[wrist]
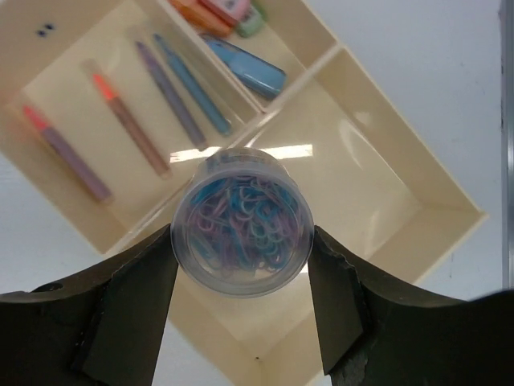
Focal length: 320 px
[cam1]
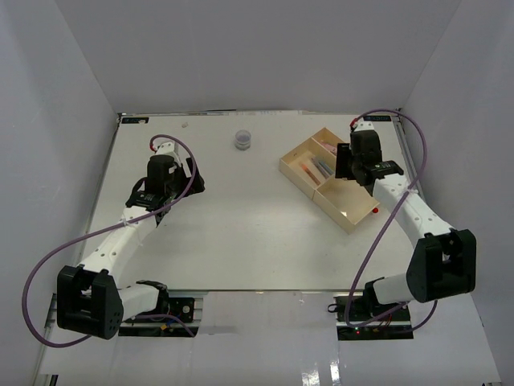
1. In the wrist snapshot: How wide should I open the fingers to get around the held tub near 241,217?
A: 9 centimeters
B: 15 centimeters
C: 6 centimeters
C
